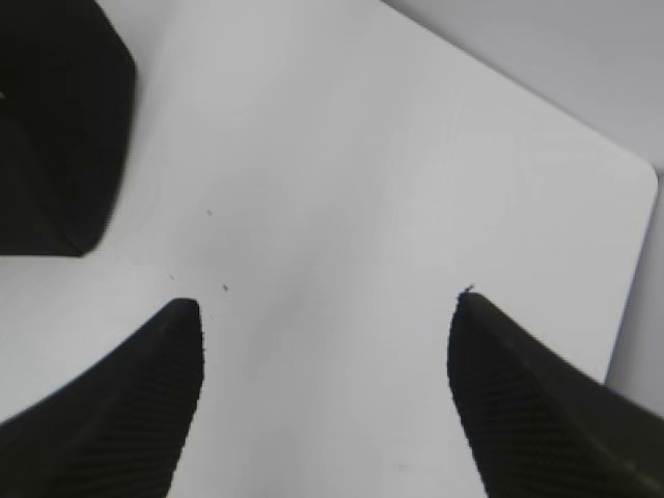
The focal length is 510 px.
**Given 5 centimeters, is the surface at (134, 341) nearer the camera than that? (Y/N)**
N

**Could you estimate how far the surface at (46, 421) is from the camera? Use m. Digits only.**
0.072

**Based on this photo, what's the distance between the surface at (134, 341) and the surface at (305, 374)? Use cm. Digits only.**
33.3

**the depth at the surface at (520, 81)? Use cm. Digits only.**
49.6

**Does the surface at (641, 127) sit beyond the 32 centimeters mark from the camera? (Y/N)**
Y

